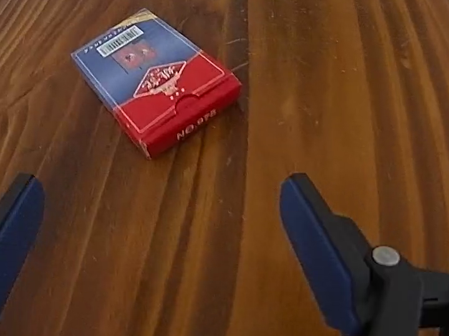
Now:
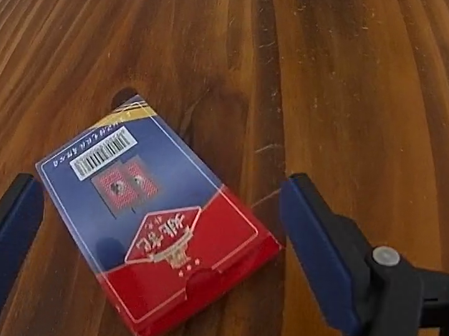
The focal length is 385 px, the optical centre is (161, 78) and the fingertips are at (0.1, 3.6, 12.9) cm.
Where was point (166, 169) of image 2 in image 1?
[163, 45]
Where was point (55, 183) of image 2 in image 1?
[85, 62]
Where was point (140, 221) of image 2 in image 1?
[144, 73]
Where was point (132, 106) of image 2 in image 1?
[140, 14]
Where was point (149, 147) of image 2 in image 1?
[152, 34]
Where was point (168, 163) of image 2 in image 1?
[165, 42]
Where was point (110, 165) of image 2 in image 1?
[124, 46]
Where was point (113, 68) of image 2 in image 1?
[126, 3]
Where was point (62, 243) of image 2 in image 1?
[85, 113]
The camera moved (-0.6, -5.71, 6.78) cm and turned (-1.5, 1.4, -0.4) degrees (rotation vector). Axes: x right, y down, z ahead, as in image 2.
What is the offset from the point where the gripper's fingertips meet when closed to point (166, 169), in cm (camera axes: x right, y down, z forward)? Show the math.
Match in image 1: (163, 45)
Lens distortion: small
Corrected for the turn = (163, 45) rotated by (1.5, -1.4, 0.4) degrees = (154, 35)
Shift in y = 35 - 169 = -134 px
Pixels from centre = 35 - 78 = -43 px
Depth = (focal length * move down - pixels from centre * move ahead) / shift = (385 * (-5.71) - (-43) * 6.78) / (-134) = (-2198.35 - (-291.54)) / (-134) = -1906.81 / (-134) = 14.2 cm
Right of the camera = (x - centre x) * depth / focal length = (166 - 161) * 14.2 / 385 = 0.2 cm
Down from the camera = (y - centre y) * depth / focal length = (169 - 78) * 14.2 / 385 = 3.4 cm
Offset = (right, down, depth) - fingertips = (0.2, 3.4, 14.2) - (0.1, 3.6, 12.9) = (0.1, -0.2, 1.3) cm
Between the fingers? maybe
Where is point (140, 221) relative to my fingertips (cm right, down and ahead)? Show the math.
Match in image 1: (144, 73)
Lens distortion: small
Corrected for the turn = (144, 73) rotated by (1.5, -1.4, 0.4) degrees = (135, 63)
Shift in y = 63 - 221 = -158 px
Pixels from centre = 63 - 78 = -15 px
Depth = (focal length * move down - pixels from centre * move ahead) / shift = (385 * (-5.71) - (-15) * 6.78) / (-158) = (-2198.35 - (-101.7)) / (-158) = -2096.65 / (-158) = 13.3 cm
Right of the camera ~ -0.7 cm
Down from the camera ~ 5.2 cm
Offset = (right, down, depth) - fingertips = (-0.7, 5.2, 13.3) - (0.1, 3.6, 12.9) = (-0.8, 1.6, 0.4) cm
Between the fingers? maybe
